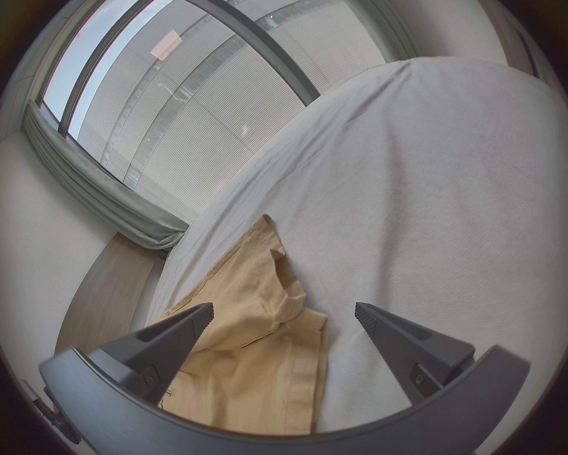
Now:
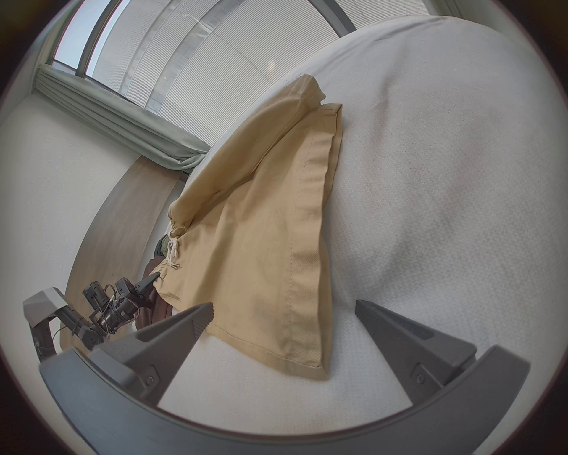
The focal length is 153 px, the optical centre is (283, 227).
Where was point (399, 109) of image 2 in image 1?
hidden
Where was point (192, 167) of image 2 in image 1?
[170, 247]
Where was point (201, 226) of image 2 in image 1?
[187, 372]
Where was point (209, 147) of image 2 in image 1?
[186, 226]
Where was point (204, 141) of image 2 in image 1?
[182, 218]
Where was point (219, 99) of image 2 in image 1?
[194, 177]
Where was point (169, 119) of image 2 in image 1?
[145, 195]
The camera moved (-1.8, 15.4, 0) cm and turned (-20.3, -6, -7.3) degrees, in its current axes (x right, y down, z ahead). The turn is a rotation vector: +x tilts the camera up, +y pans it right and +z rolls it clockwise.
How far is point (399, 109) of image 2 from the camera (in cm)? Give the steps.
In image 1: hidden, so can't triangulate
Estimated depth ~ 8.9 cm
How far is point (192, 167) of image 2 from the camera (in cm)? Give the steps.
In image 1: (170, 247)
Lens distortion: too large to triangulate
Estimated depth ~ 110.4 cm
